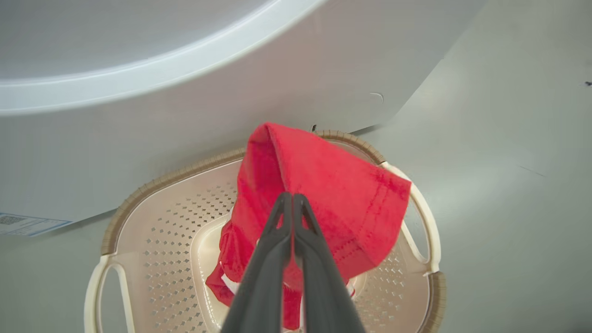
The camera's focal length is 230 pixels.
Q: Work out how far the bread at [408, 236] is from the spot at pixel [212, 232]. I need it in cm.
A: I can't spot any bread.
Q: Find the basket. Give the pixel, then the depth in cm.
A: [139, 194], 20.0 centimeters
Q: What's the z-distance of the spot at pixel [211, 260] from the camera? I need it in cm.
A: About 29.2 centimeters
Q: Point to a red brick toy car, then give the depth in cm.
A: The camera can't see the red brick toy car from here.
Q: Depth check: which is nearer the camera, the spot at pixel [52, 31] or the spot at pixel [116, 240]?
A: The spot at pixel [52, 31]
